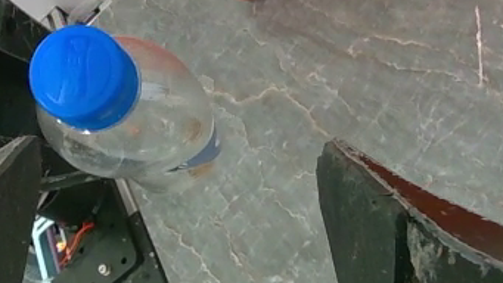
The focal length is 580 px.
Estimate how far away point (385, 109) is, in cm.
44.6
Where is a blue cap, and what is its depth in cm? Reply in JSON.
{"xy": [81, 74], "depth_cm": 16.9}
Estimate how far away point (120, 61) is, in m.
0.172
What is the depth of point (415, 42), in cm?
45.6
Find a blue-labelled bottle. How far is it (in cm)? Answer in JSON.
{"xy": [124, 111], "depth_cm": 17.9}
